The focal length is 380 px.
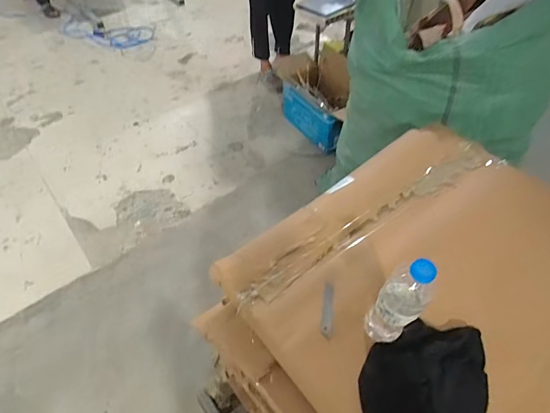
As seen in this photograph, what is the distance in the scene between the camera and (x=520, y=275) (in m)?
0.937

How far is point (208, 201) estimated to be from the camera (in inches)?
75.25

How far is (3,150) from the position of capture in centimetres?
215.0

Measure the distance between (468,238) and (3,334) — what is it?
164.4 cm

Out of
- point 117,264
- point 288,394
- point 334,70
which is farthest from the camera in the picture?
point 334,70

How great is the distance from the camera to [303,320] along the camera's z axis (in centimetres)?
68.7

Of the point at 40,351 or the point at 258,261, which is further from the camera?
the point at 40,351

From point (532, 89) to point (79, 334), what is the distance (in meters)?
1.790

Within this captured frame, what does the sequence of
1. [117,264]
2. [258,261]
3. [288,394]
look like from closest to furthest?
[288,394]
[258,261]
[117,264]

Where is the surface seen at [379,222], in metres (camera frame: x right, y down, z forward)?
(0.224, 0.034, 0.828)

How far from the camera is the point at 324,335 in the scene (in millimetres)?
655

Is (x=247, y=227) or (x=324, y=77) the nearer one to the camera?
(x=247, y=227)

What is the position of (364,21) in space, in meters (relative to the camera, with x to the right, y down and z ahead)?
(0.279, -0.580, 1.202)

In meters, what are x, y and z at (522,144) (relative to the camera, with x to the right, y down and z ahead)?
(0.933, -0.234, 1.452)

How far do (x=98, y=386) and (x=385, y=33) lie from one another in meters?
1.446

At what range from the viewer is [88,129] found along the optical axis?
7.377 ft

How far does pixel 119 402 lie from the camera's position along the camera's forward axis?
1290 mm

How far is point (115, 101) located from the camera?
2.454m

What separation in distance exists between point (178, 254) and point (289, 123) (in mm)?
1177

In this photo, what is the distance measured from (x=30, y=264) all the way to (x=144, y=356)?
0.703 metres

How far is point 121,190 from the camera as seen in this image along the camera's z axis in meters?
1.952

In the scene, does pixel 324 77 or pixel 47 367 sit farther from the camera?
pixel 324 77

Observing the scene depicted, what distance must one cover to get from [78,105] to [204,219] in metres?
1.253
